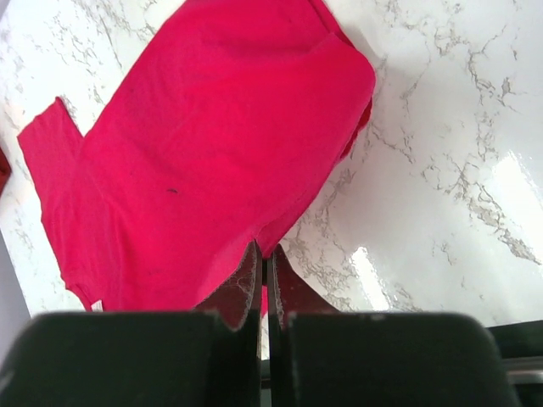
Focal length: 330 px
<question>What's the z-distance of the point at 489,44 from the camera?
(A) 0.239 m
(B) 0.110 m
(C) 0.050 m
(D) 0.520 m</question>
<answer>(A) 0.239 m</answer>
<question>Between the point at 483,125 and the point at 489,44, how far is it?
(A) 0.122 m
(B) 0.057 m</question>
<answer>(B) 0.057 m</answer>
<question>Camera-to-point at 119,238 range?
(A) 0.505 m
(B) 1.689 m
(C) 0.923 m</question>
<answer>(A) 0.505 m</answer>
